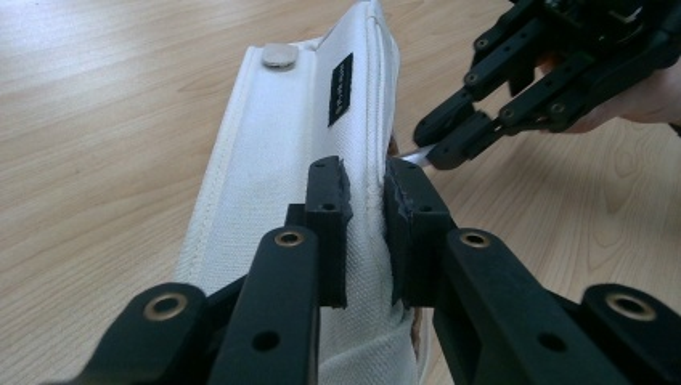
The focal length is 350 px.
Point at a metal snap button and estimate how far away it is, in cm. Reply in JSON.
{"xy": [278, 53], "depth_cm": 25.4}
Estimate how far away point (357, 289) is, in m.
0.098
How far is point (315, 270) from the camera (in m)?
0.067
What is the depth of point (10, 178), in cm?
17.9
